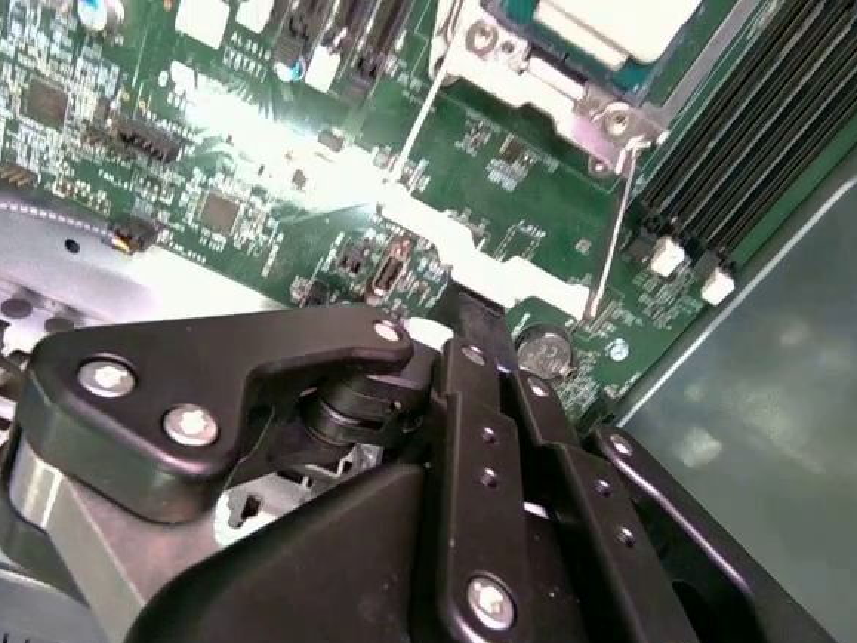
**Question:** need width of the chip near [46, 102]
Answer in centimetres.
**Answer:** Approximately 1.2 cm.

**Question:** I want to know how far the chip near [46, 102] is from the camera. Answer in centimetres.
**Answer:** I'd say 17.7 cm.

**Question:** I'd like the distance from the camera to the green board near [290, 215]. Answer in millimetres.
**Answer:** The green board near [290, 215] sits about 194 mm away.

